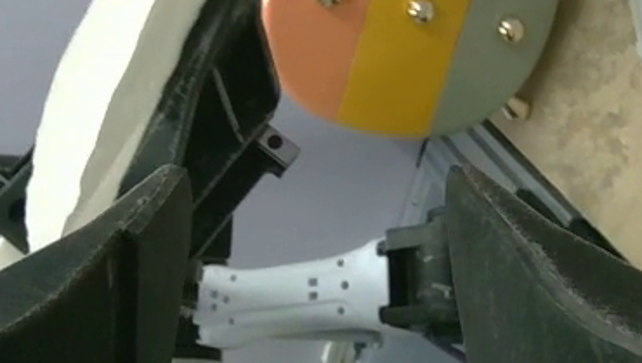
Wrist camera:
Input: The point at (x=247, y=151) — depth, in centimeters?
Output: 29.5cm
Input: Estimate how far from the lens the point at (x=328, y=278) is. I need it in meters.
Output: 0.560m
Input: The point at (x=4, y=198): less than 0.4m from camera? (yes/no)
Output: yes
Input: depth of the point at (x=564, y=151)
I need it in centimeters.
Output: 61.1cm
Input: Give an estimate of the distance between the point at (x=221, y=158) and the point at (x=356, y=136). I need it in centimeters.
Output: 54.9cm
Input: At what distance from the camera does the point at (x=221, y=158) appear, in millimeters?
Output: 276mm
